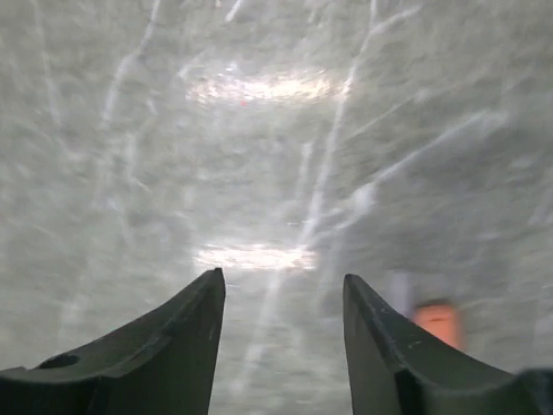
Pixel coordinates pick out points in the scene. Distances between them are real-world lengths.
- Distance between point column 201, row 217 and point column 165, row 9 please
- 0.127m
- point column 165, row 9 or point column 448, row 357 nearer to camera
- point column 448, row 357
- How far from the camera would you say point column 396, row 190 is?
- 0.262m
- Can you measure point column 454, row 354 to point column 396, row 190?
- 0.192m
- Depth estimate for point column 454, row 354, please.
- 0.078m
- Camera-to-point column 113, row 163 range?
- 0.296m
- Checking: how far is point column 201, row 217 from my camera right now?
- 0.290m
